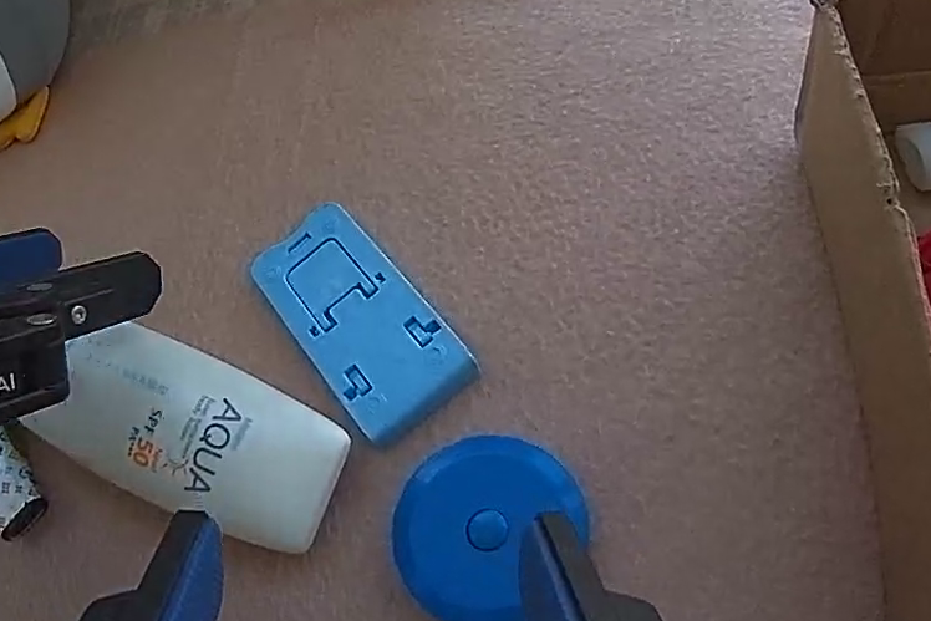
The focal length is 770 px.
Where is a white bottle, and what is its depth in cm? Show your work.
Pixel: (166, 422)
Endpoints: (157, 503), (223, 362)
Size in pixels = √((223 − 157)² + (503 − 362)²) = 156 px
Real size ≈ 4.4 cm
Depth = focal length × real size ÷ size in pixels = 770 × 4.4 ÷ 156 = 21.7 cm
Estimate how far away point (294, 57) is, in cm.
28.3
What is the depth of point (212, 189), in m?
0.27
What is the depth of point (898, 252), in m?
0.13
